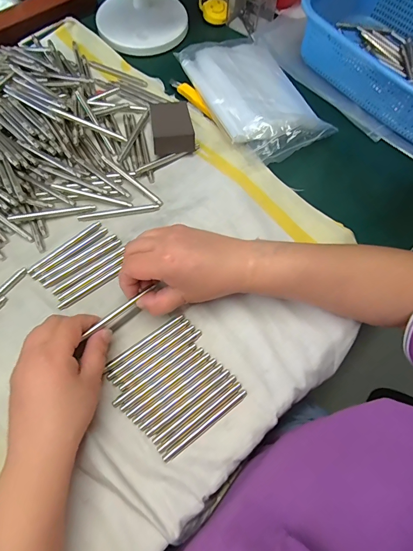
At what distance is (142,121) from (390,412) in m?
0.425

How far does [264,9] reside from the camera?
1.815ft

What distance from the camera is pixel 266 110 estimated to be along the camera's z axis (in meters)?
0.433

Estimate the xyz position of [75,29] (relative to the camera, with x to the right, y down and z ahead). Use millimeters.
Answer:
(-198, -371, 525)

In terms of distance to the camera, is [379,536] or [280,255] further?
[280,255]

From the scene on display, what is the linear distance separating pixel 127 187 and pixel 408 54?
46.4cm

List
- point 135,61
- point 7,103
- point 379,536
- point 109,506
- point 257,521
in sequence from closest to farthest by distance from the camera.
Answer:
point 379,536 → point 257,521 → point 109,506 → point 7,103 → point 135,61

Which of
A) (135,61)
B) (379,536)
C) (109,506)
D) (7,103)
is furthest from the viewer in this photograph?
(135,61)

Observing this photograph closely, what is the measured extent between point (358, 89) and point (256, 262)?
32.9 centimetres

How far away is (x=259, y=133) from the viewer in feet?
1.371

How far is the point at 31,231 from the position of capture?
1.290ft

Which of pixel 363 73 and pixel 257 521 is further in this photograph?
pixel 363 73

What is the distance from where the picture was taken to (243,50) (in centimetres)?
49.4

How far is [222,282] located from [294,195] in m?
0.174

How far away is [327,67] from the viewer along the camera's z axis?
48.8 centimetres

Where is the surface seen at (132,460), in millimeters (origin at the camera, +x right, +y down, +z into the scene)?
(-65, 163, 306)

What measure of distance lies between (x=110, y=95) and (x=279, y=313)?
375 millimetres

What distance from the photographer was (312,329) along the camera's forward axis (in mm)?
360

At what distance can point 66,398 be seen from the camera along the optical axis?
26.8 centimetres

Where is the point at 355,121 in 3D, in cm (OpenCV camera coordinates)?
(20.2, -21.0, 47.4)

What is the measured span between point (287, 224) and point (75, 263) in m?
0.246

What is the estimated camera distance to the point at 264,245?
329 mm

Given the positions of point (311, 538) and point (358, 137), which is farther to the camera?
point (358, 137)
